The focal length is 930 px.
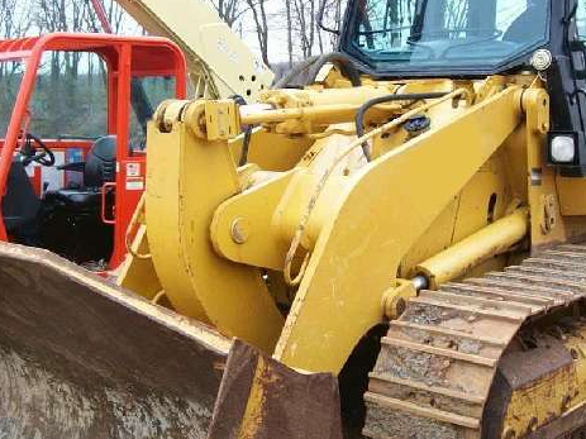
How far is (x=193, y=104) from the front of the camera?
369cm

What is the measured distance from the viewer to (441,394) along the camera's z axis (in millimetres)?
3379

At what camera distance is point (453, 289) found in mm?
3911

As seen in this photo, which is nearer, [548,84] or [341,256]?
[341,256]

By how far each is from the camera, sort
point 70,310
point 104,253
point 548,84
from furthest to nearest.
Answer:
point 104,253, point 548,84, point 70,310

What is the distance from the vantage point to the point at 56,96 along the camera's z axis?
7.65 meters

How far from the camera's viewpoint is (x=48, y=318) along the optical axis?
10.9 feet

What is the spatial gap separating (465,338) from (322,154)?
124 cm

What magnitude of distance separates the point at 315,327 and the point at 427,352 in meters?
0.43

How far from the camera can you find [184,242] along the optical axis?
12.3ft

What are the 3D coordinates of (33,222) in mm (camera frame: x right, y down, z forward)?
(-1859, 17, 6827)

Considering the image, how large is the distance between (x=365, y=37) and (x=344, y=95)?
0.70 m

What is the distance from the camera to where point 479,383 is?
11.0 ft

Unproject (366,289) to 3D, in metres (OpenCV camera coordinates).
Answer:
(0.29, 0.28, 3.72)

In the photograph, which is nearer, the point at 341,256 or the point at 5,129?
the point at 341,256

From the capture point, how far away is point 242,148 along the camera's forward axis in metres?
4.81

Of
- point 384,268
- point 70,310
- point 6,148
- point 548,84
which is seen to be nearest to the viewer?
point 70,310

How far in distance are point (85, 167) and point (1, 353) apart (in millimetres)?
3714

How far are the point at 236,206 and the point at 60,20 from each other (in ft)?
122

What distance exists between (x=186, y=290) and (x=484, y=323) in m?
1.19

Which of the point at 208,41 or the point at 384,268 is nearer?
the point at 384,268

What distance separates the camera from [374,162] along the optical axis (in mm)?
3715

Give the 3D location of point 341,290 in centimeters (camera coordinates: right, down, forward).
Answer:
(19, 27, 361)
